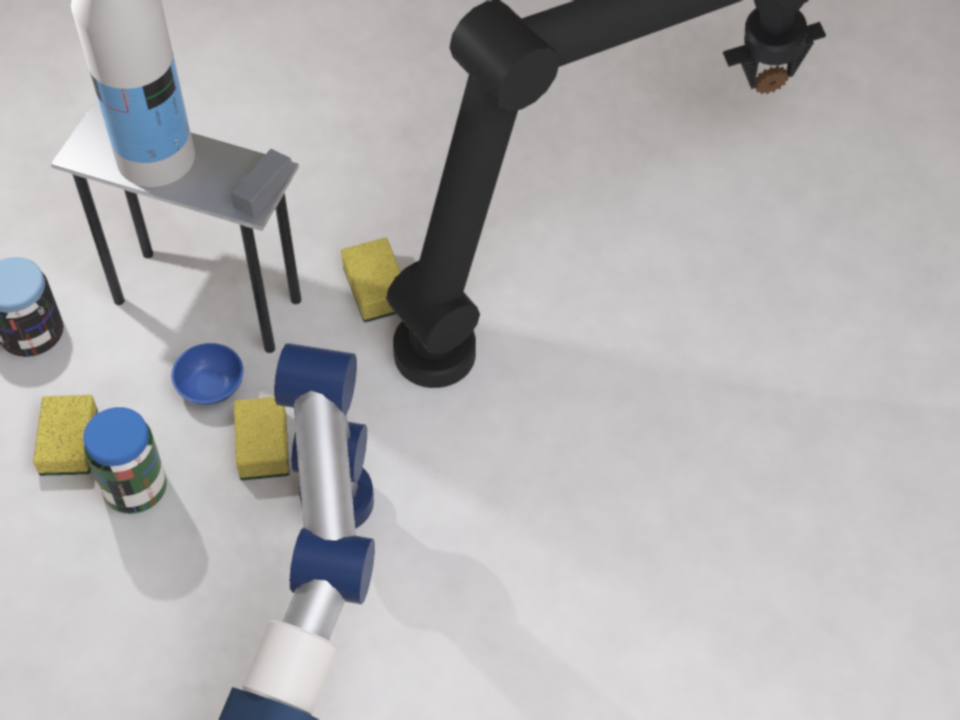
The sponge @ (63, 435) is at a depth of 1.82 metres.
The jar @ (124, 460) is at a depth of 1.70 metres.
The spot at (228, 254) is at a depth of 2.01 metres.
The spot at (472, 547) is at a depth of 1.78 metres.
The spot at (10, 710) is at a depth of 1.67 metres.
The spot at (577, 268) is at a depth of 2.00 metres.
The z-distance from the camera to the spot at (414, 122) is 2.14 metres.
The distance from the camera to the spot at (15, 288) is 1.84 metres.
